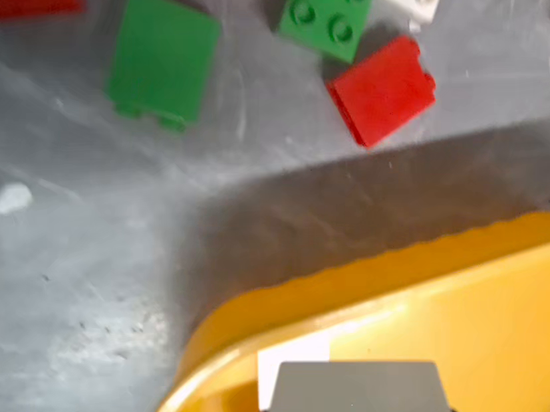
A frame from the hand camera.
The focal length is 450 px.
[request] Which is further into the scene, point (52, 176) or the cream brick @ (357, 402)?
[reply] Looks like point (52, 176).
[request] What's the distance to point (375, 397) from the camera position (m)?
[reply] About 0.076 meters.
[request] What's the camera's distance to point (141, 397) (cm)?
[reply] I'd say 21.3 centimeters.
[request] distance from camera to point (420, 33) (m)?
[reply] Roughly 0.196 meters.
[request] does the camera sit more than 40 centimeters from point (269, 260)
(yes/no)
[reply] no
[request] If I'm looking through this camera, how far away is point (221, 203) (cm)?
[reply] 20.1 centimeters, roughly.
